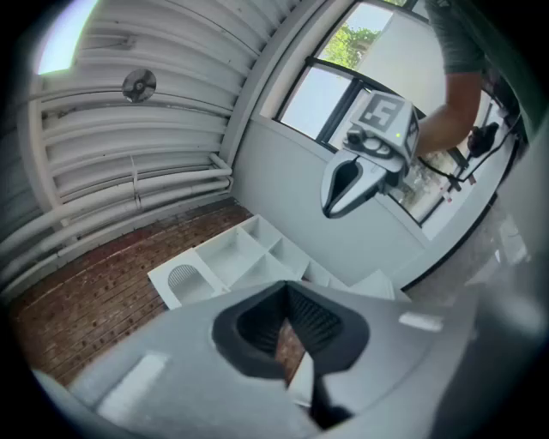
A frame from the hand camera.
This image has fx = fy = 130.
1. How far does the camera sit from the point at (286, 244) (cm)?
Roughly 121.0 cm.
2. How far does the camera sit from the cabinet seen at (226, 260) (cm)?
Roughly 102.1 cm.
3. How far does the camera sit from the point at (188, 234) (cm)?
Roughly 107.5 cm.
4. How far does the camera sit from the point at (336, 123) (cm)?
Roughly 115.9 cm.
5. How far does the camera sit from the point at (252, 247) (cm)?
Roughly 102.9 cm.
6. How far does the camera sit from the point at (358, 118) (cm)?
Roughly 13.9 cm.
